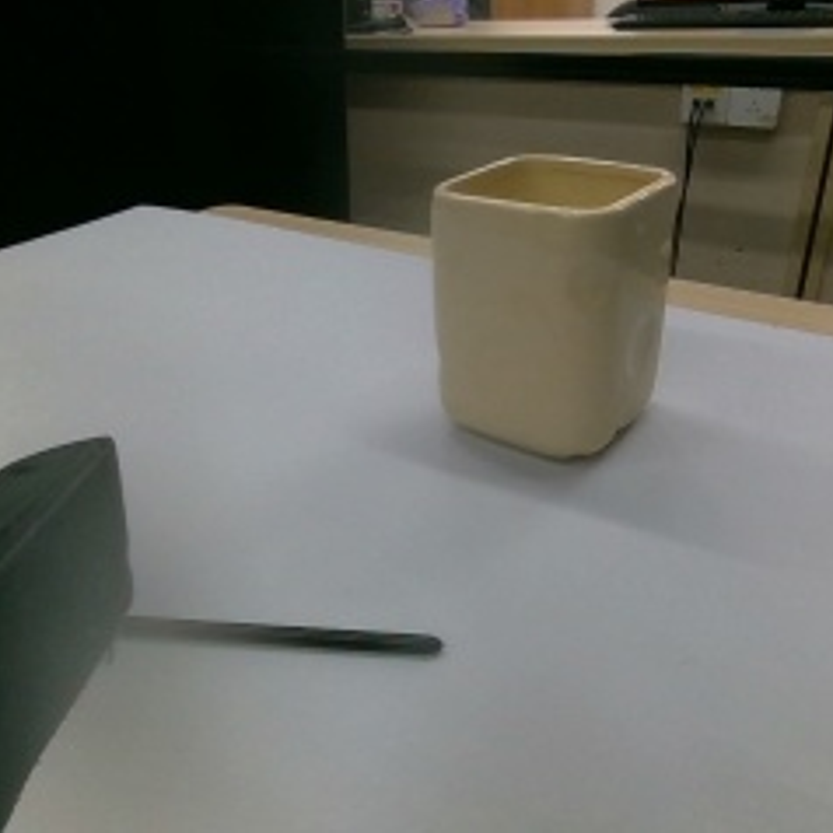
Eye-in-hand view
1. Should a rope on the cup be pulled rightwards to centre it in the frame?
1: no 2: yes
1
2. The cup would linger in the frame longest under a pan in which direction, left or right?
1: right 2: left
1
